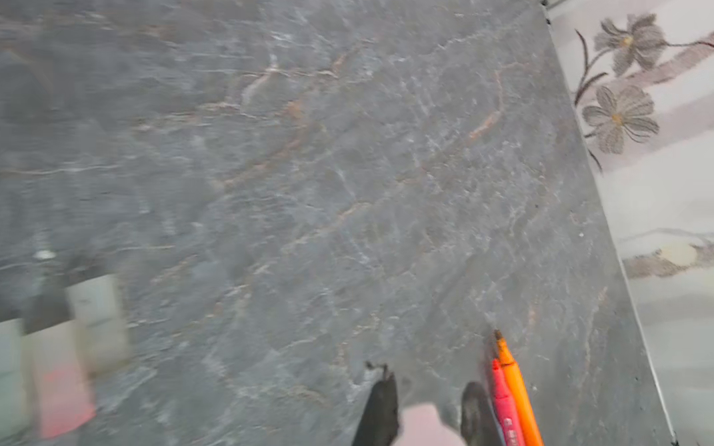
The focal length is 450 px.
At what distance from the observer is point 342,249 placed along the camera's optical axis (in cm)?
29.6

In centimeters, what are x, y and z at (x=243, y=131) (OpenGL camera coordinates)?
(-6.3, 5.1, -26.6)

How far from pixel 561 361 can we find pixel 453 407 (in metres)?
0.166

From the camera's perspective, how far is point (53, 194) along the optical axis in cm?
21.1

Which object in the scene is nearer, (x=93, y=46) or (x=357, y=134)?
(x=93, y=46)

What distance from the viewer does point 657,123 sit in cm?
57.4

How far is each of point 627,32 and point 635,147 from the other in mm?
161

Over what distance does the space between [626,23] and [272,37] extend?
555 millimetres

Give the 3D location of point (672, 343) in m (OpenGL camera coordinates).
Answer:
(0.471, -0.170, -0.634)

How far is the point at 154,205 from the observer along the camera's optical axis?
233mm

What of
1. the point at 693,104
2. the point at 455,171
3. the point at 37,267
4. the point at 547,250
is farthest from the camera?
the point at 693,104

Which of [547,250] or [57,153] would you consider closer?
[57,153]

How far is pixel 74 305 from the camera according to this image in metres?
0.204

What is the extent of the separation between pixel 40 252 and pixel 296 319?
0.392ft

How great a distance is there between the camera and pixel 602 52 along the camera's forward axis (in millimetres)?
606

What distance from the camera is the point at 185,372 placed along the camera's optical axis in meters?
0.232

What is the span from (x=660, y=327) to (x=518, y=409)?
1.419 ft

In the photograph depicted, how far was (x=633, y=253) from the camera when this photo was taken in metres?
0.643

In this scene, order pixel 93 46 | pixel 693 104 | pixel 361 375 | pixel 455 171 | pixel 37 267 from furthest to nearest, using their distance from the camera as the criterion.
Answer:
pixel 693 104 > pixel 455 171 > pixel 361 375 > pixel 93 46 > pixel 37 267

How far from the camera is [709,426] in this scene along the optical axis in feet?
2.047

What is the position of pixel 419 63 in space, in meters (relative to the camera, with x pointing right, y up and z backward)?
(0.055, 0.132, -0.377)

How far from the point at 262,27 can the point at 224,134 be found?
0.075m

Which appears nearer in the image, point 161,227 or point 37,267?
point 37,267
